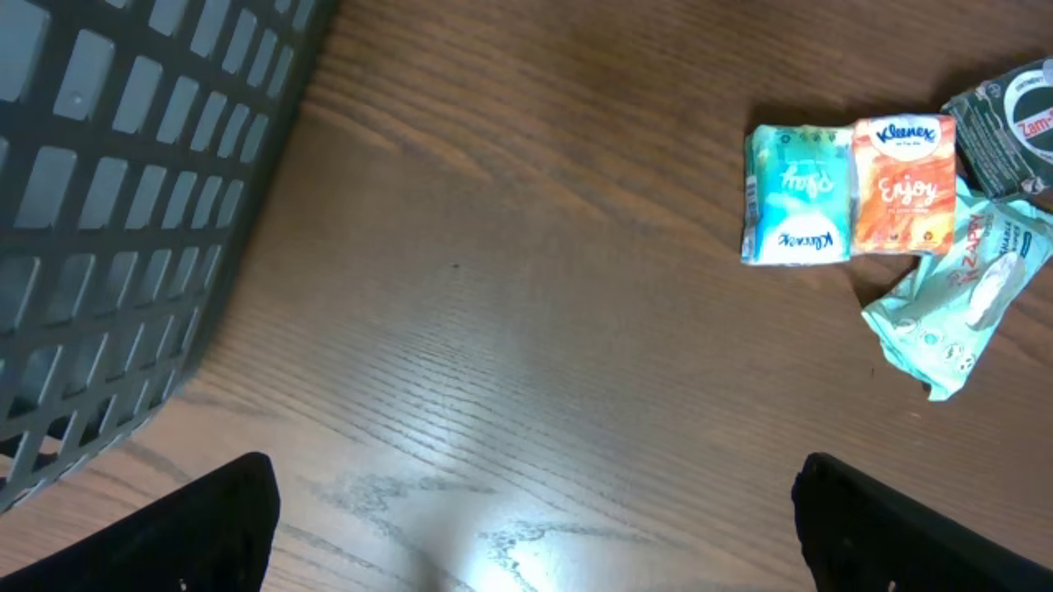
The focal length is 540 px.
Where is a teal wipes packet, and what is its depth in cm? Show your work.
Location: (933, 321)
Edges: (900, 367), (1010, 203)
Apparent span = √((1010 - 900)² + (367 - 203)²) = 197 px
Real span ≈ 10.4 cm
Depth = focal length · real span / apparent span = 540 · 10.4 / 197 = 28.5 cm
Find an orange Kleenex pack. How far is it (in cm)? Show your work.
Location: (905, 142)
Edges: (904, 115), (904, 252)
Apparent span = 252 - 115 = 137 px
Real span ≈ 7.3 cm
Depth = focal length · real span / apparent span = 540 · 7.3 / 137 = 28.8 cm
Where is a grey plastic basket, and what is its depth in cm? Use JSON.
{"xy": [152, 84], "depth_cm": 18.3}
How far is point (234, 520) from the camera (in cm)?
8.3
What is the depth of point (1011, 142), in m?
0.27
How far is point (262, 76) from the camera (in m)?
0.25
